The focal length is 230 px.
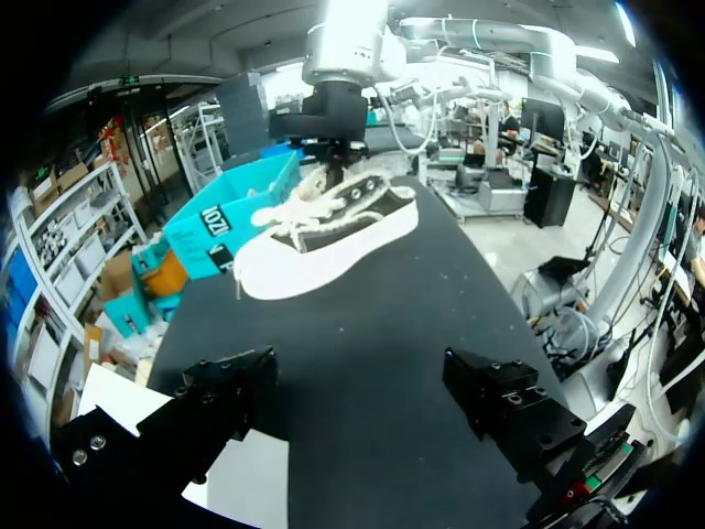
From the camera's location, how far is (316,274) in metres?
0.226

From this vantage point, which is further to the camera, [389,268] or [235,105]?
[235,105]

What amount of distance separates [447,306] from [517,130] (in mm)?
2626

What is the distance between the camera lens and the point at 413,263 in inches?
16.95

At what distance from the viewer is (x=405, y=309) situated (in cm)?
35.4

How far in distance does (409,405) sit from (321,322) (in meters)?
0.183

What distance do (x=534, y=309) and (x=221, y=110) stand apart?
7.864 ft

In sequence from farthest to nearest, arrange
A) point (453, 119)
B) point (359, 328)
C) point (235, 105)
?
1. point (453, 119)
2. point (235, 105)
3. point (359, 328)

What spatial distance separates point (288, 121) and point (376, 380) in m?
0.320

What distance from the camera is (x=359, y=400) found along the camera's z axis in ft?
0.836

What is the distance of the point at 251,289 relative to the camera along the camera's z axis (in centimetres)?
21.9

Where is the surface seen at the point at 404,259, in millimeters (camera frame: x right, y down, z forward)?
(88, -22, 442)

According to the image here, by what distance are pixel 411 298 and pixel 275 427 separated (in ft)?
0.916

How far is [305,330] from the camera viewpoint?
34.7 cm

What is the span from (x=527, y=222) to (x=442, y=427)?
230.0 cm

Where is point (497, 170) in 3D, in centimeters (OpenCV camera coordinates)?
(123.1, -89.8, 167.3)

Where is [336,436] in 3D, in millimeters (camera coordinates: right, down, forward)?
(-26, 193, 221)

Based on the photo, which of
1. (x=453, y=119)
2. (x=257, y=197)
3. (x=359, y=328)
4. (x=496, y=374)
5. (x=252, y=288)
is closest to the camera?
(x=496, y=374)

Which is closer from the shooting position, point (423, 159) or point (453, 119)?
point (423, 159)

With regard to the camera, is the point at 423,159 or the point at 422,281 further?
the point at 423,159

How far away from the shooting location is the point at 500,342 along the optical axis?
282 millimetres

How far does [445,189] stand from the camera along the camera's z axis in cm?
225.2

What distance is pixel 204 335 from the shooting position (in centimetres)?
35.2
